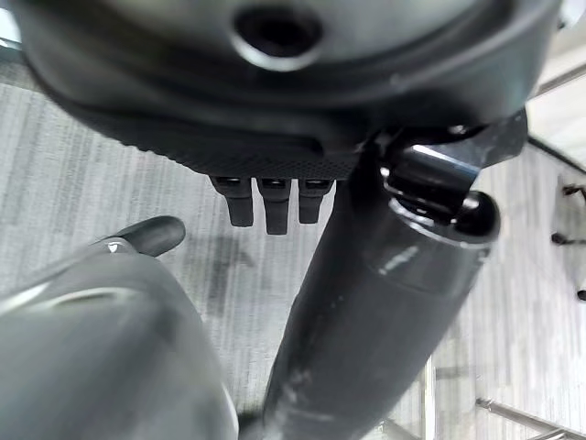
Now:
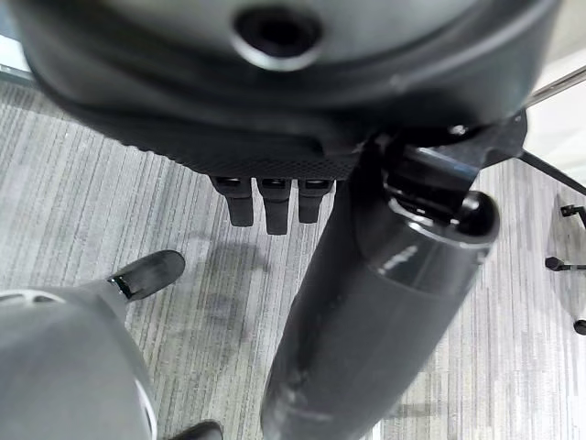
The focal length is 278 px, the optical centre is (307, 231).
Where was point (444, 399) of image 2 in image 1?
[470, 362]
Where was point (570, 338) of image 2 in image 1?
[574, 306]
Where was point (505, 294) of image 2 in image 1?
[518, 268]
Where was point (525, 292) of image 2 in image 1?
[534, 266]
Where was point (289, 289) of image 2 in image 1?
hidden
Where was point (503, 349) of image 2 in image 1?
[517, 318]
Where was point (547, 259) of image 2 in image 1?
[552, 235]
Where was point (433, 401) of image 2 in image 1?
[461, 365]
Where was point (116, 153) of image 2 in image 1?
hidden
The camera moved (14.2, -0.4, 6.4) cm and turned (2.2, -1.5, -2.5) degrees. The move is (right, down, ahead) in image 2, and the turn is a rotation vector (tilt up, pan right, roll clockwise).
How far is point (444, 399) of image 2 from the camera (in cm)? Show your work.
In image 1: (470, 362)
Lens distortion: small
With the camera's turn undone = (470, 362) rotated by (-2.2, 1.5, 2.5) degrees = (477, 385)
Parallax in x = 477 − 444 = 33 px
Pixels from centre = 477 − 307 = 170 px
Depth = (focal length × move right − pixels from centre × move ahead) / parallax = (278 × 14.2 − 170 × 6.4) / 33 = (3947.6 − 1088) / 33 = 2859.6 / 33 = 86.7 cm
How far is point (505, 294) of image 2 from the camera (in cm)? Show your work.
In image 1: (518, 268)
Lens distortion: small
With the camera's turn undone = (518, 268) rotated by (-2.2, 1.5, 2.5) degrees = (529, 289)
Parallax in x = 529 − 505 = 24 px
Pixels from centre = 529 − 307 = 222 px
Depth = (focal length × move right − pixels from centre × move ahead) / parallax = (278 × 14.2 − 222 × 6.4) / 24 = (3947.6 − 1420.8) / 24 = 2526.8 / 24 = 105.3 cm
